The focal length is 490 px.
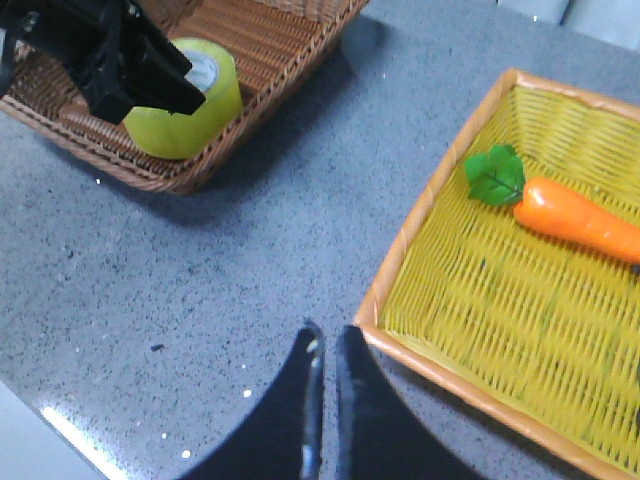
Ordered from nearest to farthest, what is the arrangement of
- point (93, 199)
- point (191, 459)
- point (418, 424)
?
1. point (418, 424)
2. point (191, 459)
3. point (93, 199)

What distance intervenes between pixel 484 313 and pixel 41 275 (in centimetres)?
34.8

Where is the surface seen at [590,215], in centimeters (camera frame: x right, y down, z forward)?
(20.0, -1.1, 37.0)

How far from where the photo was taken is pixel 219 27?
561mm

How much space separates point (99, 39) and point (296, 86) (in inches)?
8.85

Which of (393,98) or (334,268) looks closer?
(334,268)

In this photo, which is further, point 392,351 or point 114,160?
point 114,160

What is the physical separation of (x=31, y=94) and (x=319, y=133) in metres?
0.270

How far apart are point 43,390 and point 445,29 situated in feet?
1.751

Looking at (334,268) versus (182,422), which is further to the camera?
(334,268)

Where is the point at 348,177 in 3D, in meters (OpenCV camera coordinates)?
(0.023, -0.048, 0.450)

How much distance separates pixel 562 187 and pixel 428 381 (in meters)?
0.181

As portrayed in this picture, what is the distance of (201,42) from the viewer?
45.9cm

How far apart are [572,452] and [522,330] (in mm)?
112

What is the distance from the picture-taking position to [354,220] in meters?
0.422

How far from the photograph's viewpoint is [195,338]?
364mm

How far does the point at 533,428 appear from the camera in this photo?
0.260m

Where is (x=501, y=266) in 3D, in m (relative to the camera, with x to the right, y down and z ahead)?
(0.140, 0.029, 0.386)

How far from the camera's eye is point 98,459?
1.046 feet

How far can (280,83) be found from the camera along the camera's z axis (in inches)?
16.65

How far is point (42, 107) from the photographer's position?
0.469m

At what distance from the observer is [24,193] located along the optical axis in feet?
1.460

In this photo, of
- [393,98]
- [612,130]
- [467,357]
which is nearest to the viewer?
[467,357]
